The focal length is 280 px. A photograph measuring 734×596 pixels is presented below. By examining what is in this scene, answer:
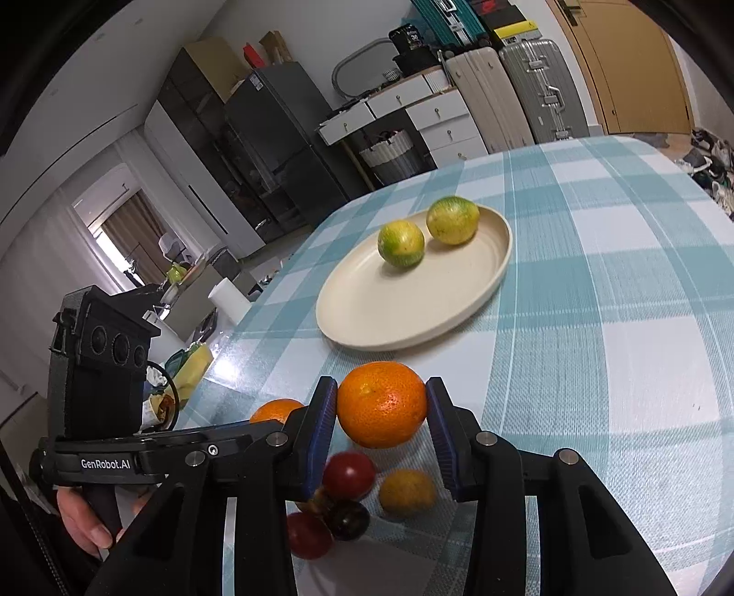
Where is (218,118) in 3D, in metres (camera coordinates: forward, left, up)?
(1.745, 1.458, 1.801)

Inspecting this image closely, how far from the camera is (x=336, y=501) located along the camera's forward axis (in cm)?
13.2

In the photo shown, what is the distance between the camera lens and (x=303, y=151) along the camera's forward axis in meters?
1.767

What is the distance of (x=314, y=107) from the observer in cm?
170.8

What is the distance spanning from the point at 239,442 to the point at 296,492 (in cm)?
7.5

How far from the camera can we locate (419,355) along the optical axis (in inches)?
8.12

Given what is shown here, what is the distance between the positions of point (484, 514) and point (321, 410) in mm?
60

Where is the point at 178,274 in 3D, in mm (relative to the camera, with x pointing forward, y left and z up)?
(1186, 1052, 229)

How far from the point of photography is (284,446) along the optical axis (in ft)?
0.231

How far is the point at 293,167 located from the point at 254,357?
206.3 cm

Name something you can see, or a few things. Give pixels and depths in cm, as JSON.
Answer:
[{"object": "large orange", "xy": [275, 411], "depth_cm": 13.2}, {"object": "plate", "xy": [367, 317], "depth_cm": 26.7}, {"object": "red plum", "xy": [349, 475], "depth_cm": 13.6}, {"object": "yellow fruit", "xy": [407, 493], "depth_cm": 11.4}]

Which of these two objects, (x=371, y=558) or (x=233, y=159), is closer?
(x=371, y=558)

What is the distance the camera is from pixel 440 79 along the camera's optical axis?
114.7 centimetres

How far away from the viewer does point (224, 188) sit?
243.3 cm

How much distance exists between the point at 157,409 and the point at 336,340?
620mm

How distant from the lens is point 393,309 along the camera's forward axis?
0.839ft

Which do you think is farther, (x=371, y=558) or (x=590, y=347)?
(x=590, y=347)

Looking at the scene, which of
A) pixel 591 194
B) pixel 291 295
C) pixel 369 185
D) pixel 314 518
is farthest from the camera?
pixel 369 185
